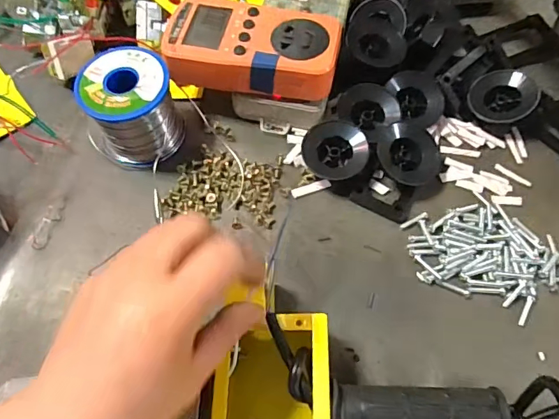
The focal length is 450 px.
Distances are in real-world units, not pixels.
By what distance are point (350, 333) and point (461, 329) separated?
0.072 meters

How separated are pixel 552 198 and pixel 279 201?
0.669ft

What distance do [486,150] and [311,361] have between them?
0.227 metres

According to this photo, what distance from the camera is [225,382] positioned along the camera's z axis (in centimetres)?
24.1

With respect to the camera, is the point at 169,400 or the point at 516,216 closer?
the point at 169,400

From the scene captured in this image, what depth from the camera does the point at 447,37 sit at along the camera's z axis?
379 mm

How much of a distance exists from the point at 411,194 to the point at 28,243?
0.281 meters

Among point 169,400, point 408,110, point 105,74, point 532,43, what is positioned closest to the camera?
point 169,400

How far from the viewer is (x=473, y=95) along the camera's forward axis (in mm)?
365

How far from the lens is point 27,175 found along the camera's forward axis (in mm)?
346

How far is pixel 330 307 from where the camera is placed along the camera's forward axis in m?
0.299

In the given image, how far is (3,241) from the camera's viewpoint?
0.311 metres

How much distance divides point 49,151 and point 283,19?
21.4cm

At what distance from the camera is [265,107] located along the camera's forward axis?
0.349 metres

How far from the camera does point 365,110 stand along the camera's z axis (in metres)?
0.350

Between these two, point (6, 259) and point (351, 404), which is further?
point (6, 259)

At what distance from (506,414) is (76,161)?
0.335 metres

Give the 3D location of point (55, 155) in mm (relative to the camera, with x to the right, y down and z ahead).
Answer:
(-182, -43, 355)

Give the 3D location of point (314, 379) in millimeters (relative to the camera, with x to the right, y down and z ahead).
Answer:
(18, 90, 237)

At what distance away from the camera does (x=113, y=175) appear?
13.75 inches

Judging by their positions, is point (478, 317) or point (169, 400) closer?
point (169, 400)

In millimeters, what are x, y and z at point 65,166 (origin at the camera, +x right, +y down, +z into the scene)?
(-172, -35, 351)

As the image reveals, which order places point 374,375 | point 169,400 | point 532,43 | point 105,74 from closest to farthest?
point 169,400 → point 374,375 → point 105,74 → point 532,43
